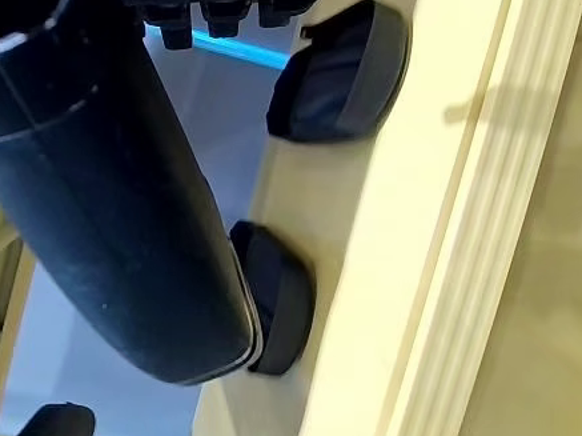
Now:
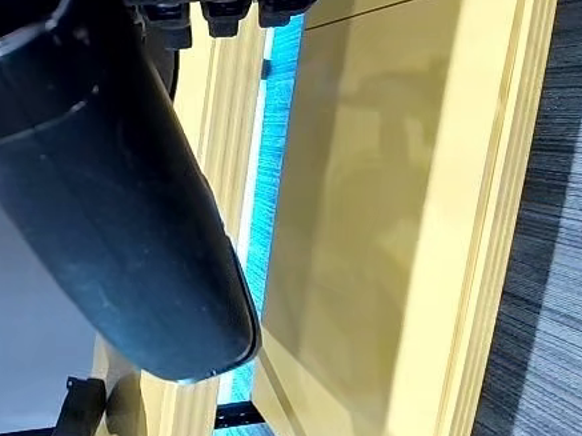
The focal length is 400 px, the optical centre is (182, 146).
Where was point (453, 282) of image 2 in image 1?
out of view
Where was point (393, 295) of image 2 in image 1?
out of view
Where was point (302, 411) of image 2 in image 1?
out of view
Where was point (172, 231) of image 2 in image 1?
on the gripper
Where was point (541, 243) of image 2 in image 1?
out of view
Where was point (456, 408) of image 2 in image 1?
out of view
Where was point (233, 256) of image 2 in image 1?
on the gripper
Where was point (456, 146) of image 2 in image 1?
out of view
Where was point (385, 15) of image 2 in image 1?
out of view
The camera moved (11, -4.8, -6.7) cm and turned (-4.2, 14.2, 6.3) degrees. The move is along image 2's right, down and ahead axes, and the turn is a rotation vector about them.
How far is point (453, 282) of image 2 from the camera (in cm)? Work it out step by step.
In image 1: out of view, so can't triangulate
Estimated depth: about 47.3 cm
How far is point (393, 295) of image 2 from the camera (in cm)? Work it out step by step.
In image 1: out of view, so can't triangulate
Estimated depth: about 54.7 cm
